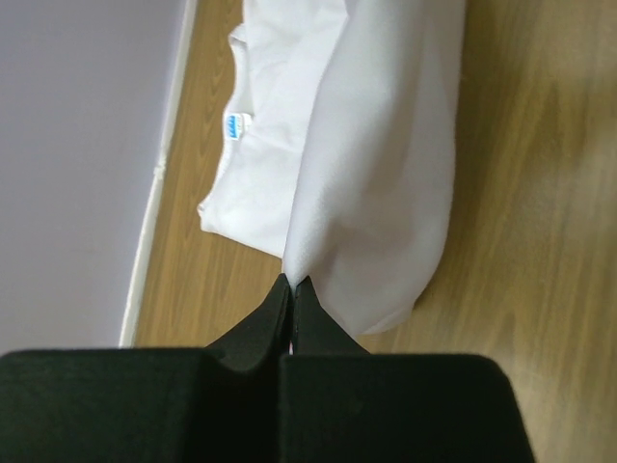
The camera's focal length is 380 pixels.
[request] Do you see a blue label anywhere? Answer yes or no.
[reply] yes
[request] Depth comparison between point x=193, y=331 and point x=468, y=57: which is farther?
[reply] point x=193, y=331
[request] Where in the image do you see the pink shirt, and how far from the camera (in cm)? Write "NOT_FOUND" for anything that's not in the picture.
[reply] NOT_FOUND
